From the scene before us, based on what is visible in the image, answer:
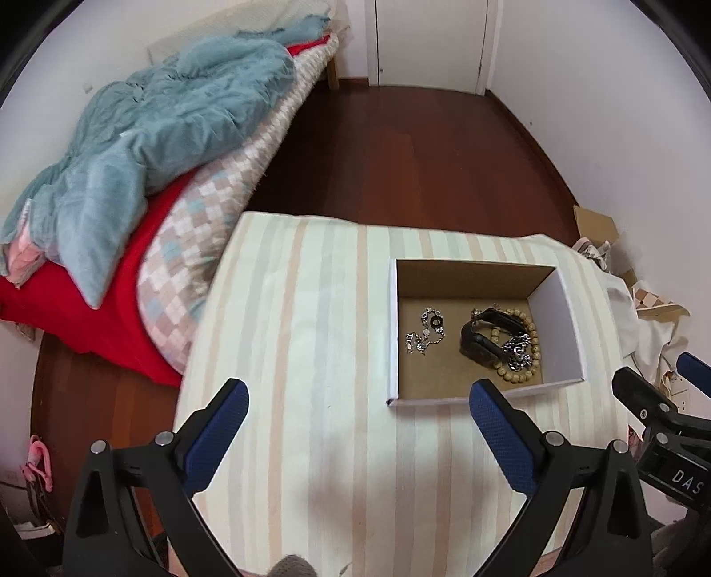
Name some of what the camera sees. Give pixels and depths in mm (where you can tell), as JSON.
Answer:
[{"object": "thin silver bracelet", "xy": [425, 331]}, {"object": "bed", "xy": [133, 178]}, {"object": "open cardboard box", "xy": [556, 329], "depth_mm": 228}, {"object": "black band", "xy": [478, 337]}, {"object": "striped table cloth", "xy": [311, 311], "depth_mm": 298}, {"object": "wooden bead bracelet", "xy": [531, 351]}]

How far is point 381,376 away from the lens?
262mm

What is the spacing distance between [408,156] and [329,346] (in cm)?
114.7

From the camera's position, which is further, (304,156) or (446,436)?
(304,156)

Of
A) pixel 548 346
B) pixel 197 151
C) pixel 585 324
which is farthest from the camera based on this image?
pixel 197 151

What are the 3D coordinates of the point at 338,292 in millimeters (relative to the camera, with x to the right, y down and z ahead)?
(-22, -10, 308)

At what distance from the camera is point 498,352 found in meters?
0.23

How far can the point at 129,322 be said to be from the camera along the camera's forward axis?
293 millimetres

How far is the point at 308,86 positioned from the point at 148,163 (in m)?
0.79

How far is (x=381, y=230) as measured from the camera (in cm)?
34.7

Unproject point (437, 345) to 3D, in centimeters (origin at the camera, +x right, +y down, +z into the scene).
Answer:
(8.3, 4.6, 27.2)

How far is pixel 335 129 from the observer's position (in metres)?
1.28

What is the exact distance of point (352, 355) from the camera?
0.899 feet

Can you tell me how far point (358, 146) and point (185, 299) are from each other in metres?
1.17

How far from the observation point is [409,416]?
242 mm

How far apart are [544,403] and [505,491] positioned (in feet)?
0.35

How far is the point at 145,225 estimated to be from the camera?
1.024 ft

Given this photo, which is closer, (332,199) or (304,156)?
(332,199)
